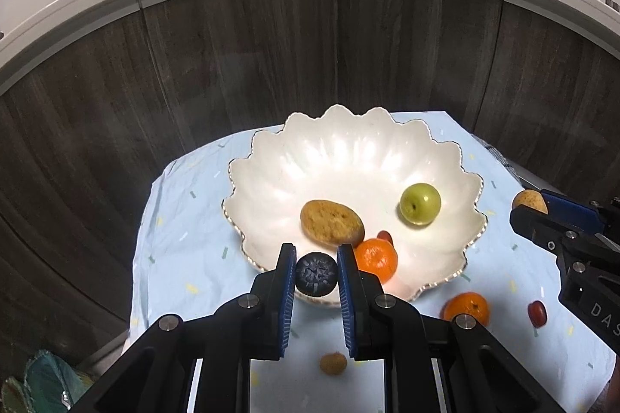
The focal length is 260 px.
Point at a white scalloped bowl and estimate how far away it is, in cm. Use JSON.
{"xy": [276, 167], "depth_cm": 33.9}
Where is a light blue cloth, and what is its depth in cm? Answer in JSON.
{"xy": [182, 236], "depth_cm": 29.3}
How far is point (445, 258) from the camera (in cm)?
22.6
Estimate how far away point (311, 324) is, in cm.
22.5
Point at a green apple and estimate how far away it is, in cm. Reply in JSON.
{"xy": [421, 203], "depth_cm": 26.9}
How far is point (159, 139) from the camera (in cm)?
41.0
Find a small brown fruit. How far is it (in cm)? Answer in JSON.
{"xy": [332, 363], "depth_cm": 18.4}
